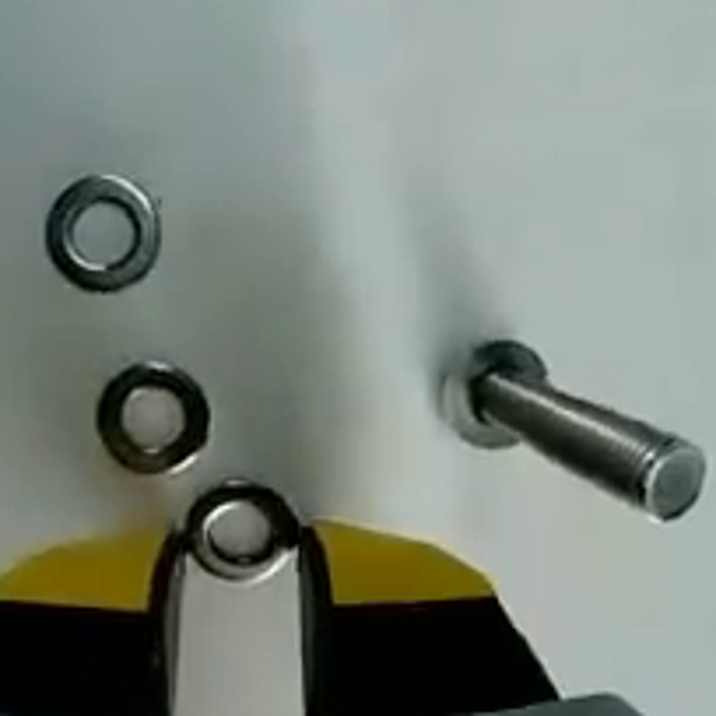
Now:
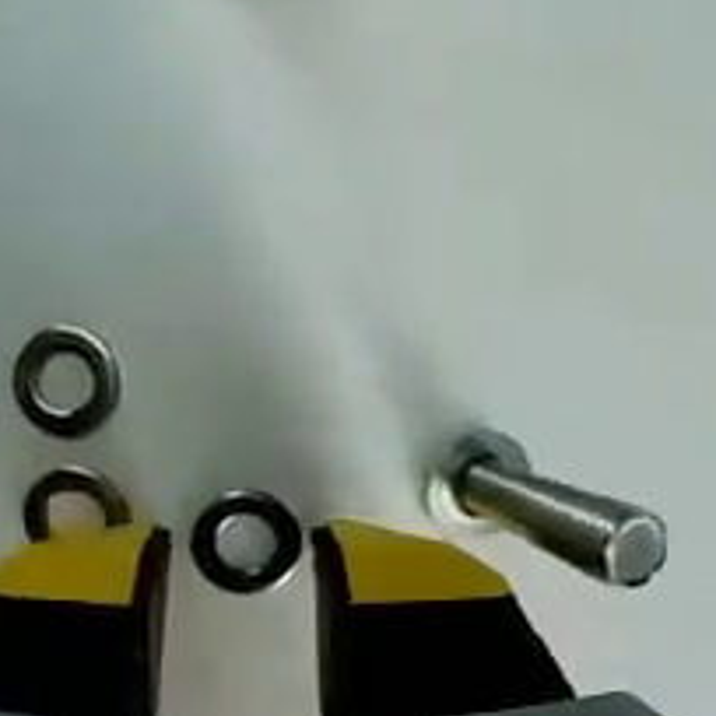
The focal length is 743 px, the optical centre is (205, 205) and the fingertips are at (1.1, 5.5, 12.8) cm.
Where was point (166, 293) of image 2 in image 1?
[223, 156]
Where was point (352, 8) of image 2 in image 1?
out of view
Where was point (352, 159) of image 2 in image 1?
[440, 49]
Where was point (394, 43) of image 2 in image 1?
out of view
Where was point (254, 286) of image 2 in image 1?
[315, 162]
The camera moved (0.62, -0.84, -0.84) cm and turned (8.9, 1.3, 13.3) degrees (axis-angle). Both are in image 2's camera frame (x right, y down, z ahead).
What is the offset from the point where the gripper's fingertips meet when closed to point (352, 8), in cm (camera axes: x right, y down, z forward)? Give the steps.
Match in image 1: out of view, so can't triangulate
Depth ≈ 14.6 cm
Right of the camera ≈ 3.0 cm
Down from the camera ≈ -4.0 cm
Offset = (right, down, depth) - fingertips = (3.0, -4.0, 14.6) - (1.1, 5.5, 12.8) = (1.9, -9.5, 1.8) cm
If I closed now, would that point be between the fingertips? no
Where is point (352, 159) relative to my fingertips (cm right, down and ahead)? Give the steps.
Match in image 1: (440, 49)
Lens distortion: too large to triangulate
Depth ≈ 13.9 cm
Right of the camera = (x - centre x) × depth / focal length = (352 - 205) × 13.9 / 743 = 2.8 cm
Down from the camera = (y - centre y) × depth / focal length = (159 - 205) × 13.9 / 743 = -0.9 cm
Offset = (right, down, depth) - fingertips = (2.8, -0.9, 13.9) - (1.1, 5.5, 12.8) = (1.7, -6.4, 1.1) cm
If I closed now, would that point be between the fingertips? no
